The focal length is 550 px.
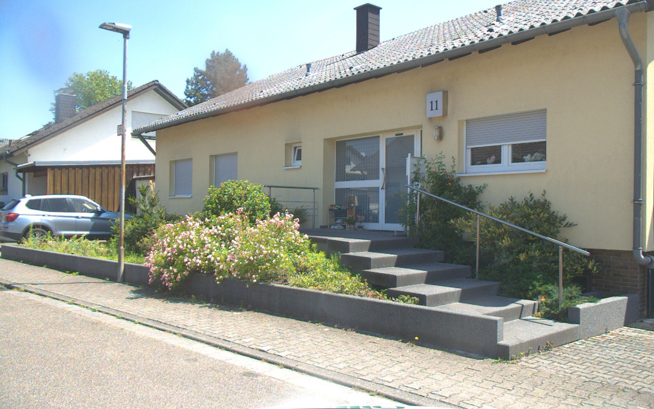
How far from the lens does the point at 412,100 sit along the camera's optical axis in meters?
10.9

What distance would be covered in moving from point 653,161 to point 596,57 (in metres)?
1.70

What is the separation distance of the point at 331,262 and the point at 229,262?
166 cm

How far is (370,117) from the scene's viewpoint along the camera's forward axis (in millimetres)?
11799

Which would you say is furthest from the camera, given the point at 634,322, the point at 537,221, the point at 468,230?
the point at 468,230

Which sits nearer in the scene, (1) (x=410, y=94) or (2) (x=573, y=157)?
(2) (x=573, y=157)

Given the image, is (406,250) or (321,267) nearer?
(321,267)

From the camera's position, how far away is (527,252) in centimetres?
802

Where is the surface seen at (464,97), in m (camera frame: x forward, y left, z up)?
(10.01, -2.41, 1.79)

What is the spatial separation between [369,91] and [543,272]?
5.76 m

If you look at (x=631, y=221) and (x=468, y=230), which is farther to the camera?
(x=468, y=230)

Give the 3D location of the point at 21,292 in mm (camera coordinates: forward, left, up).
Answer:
(9676, 5461, -1526)

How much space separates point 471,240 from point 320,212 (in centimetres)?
450

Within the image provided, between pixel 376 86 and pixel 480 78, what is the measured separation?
257 cm

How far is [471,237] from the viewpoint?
9.79m

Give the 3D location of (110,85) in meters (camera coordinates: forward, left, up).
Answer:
(76.74, 30.94, 15.37)

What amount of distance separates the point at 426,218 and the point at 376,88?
3.09m

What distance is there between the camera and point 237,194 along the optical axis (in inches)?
425

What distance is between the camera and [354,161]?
12994mm

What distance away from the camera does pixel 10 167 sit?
2574cm

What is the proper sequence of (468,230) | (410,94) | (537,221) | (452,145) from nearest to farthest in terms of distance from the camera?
(537,221)
(468,230)
(452,145)
(410,94)

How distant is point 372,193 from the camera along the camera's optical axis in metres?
12.5

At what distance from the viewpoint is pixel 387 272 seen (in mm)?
7350
